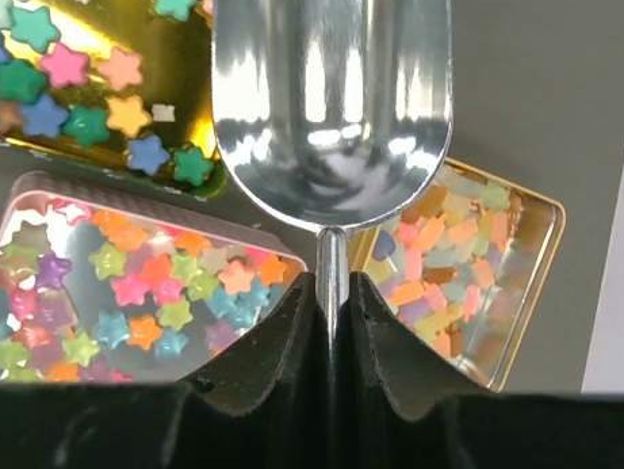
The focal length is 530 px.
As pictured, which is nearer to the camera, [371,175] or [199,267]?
[371,175]

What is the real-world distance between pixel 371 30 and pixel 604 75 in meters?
0.45

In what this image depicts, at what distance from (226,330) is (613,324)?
0.44 m

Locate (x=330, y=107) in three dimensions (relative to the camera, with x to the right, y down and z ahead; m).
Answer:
(0.005, -0.033, 0.137)

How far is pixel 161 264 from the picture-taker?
1.132 ft

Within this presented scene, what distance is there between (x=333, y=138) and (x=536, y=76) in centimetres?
38.1

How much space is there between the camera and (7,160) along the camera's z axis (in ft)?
0.98

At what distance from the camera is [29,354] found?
32.5cm

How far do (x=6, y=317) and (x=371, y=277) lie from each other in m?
0.24

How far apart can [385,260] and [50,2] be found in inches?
10.93

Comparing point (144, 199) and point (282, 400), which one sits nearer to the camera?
point (282, 400)

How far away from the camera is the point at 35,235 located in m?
0.31

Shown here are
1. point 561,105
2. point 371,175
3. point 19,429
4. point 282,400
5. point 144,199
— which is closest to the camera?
point 19,429

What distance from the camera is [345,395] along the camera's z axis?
0.334 ft

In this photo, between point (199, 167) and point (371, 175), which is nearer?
point (371, 175)

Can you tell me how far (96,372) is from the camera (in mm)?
347

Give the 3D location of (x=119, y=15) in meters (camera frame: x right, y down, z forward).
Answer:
(-0.104, -0.119, 0.289)

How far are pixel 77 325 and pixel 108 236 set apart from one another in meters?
0.06

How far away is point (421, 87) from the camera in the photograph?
0.13m

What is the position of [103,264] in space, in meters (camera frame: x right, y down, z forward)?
(-0.126, 0.018, 0.331)

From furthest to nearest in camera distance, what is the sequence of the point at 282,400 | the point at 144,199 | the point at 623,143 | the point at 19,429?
the point at 623,143, the point at 144,199, the point at 282,400, the point at 19,429

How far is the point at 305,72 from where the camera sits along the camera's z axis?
0.445 feet

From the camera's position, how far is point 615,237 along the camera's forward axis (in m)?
0.55
